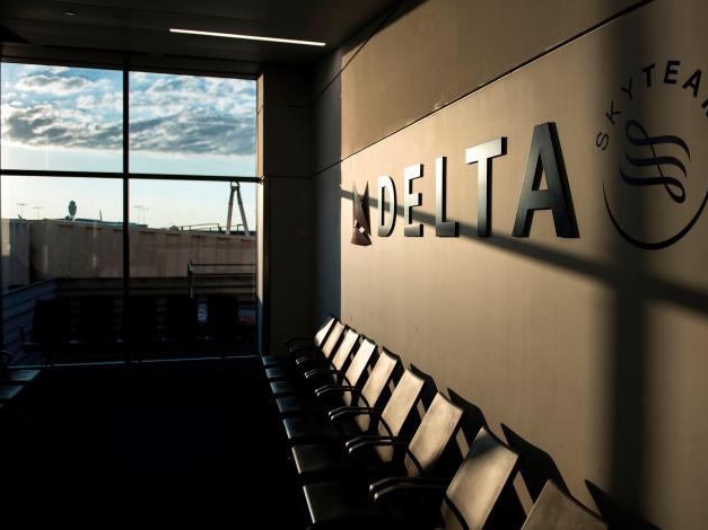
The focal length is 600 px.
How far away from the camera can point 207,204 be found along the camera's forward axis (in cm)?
791

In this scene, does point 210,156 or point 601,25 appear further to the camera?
point 210,156

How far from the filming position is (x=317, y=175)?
7442mm

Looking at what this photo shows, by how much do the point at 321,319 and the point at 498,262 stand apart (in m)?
4.54

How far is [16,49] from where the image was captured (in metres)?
7.00

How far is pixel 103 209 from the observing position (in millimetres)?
7639

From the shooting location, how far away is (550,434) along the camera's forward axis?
8.48 feet

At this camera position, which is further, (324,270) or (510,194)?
(324,270)

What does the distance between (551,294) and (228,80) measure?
6.41 m

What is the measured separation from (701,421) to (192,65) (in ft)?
23.6

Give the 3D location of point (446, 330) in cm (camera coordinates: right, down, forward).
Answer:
(57, 41, 369)

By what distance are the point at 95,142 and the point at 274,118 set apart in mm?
2218

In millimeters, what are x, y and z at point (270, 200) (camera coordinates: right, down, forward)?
(-1058, -823, 7656)

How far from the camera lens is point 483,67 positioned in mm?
3162

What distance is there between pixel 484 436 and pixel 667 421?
0.88 metres

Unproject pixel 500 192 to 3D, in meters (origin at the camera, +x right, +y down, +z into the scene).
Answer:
(0.73, -0.36, 2.98)

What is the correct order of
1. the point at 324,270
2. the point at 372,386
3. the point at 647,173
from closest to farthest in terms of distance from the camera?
the point at 647,173, the point at 372,386, the point at 324,270

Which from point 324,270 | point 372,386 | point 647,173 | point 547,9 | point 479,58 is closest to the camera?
point 647,173

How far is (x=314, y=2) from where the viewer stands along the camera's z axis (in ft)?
17.3

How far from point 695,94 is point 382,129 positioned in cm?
322

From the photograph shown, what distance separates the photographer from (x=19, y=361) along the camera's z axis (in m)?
7.59

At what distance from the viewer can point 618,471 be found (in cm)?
216

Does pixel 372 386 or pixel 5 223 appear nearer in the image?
pixel 372 386
